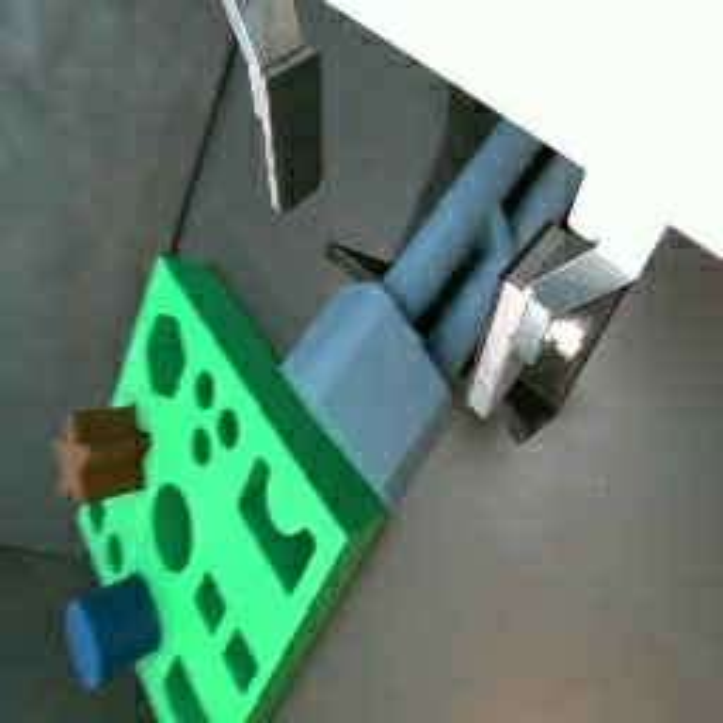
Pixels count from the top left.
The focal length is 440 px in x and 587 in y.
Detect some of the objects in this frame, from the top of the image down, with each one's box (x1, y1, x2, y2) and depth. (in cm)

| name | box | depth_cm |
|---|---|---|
| blue-gray plastic holder | [285, 121, 582, 508] | 16.8 |
| green shape sorter board | [79, 260, 384, 723] | 30.3 |
| brown star block | [54, 407, 150, 503] | 32.9 |

